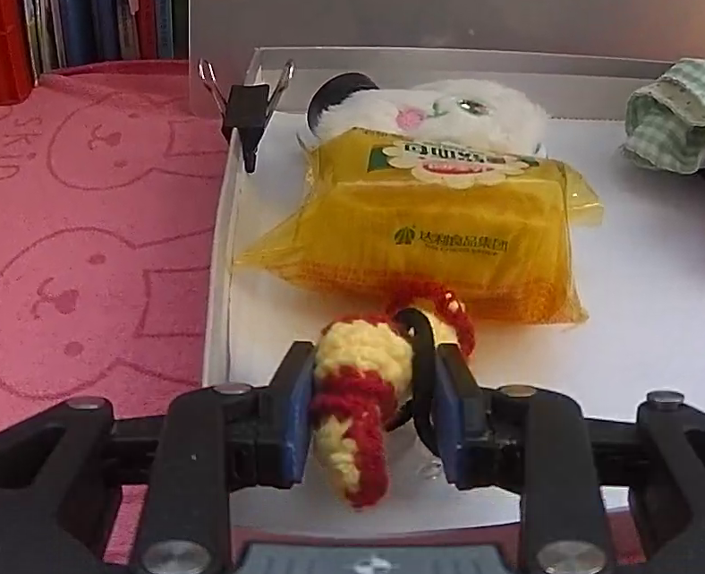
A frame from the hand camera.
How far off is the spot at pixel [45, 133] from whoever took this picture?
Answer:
11.4 in, roughly.
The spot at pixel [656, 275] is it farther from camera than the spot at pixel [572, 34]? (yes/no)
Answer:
No.
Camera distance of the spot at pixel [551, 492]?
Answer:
3.0 in or so.
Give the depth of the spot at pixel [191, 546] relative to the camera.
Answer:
2.6 in or so.
